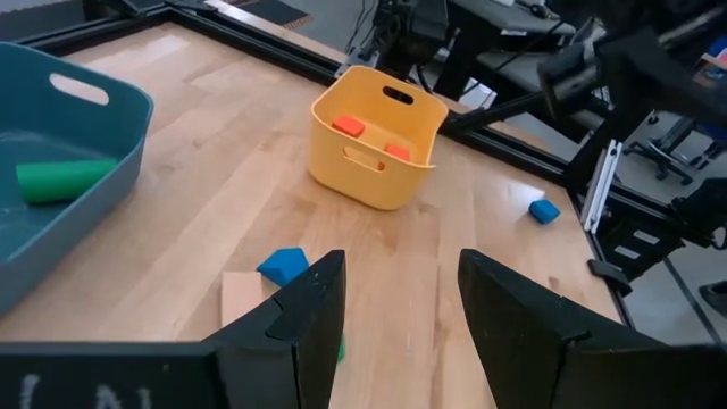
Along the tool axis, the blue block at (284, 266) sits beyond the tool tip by 163 millimeters.
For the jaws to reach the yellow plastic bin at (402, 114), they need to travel 40 millimeters right, 2 millimeters up and 446 millimeters forward.
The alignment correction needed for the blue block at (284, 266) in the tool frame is 76 millimeters left and 88 millimeters down.
